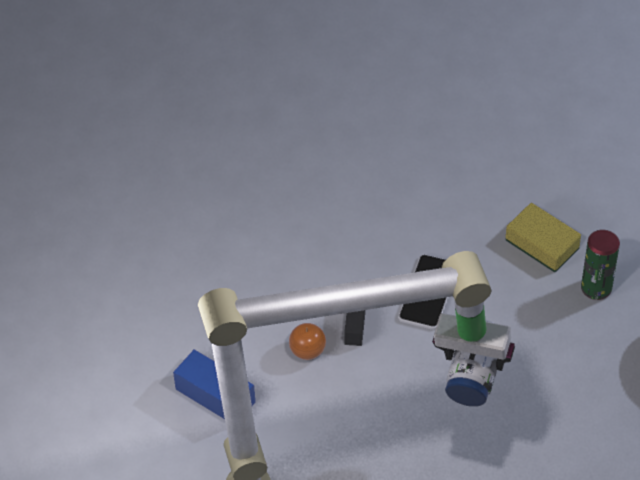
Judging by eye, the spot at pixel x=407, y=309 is 10.8 ft from the camera.
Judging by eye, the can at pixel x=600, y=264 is 10.5 ft from the camera.
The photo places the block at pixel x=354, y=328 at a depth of 10.6 ft.
